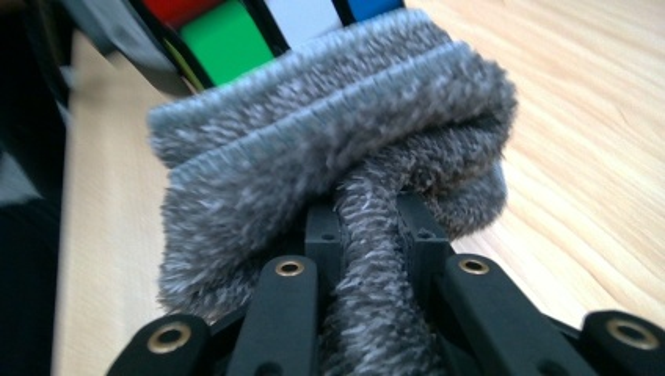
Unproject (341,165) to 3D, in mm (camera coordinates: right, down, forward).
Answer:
(2, -6, 87)

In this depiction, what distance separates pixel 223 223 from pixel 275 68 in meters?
0.04

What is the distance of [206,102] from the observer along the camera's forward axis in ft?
0.28

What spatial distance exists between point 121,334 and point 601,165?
0.891 ft

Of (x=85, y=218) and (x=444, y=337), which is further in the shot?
(x=85, y=218)

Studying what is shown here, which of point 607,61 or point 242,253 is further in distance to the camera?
point 607,61

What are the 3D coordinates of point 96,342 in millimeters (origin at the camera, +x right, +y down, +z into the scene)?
(-99, 65, 143)

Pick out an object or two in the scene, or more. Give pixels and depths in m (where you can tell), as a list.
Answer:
- cube (228, 36)
- grey fluffy cloth (330, 133): 0.082 m

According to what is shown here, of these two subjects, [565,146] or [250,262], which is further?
[565,146]

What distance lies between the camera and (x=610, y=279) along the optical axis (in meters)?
0.16

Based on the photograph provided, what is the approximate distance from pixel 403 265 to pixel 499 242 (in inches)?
4.60

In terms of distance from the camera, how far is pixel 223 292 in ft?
0.29

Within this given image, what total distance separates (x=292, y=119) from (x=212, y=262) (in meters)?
0.04

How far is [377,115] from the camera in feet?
0.27

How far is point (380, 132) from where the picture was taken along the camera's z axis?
0.09 meters

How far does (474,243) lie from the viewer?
0.562ft

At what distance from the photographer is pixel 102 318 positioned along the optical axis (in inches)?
5.88

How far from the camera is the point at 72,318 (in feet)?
0.49
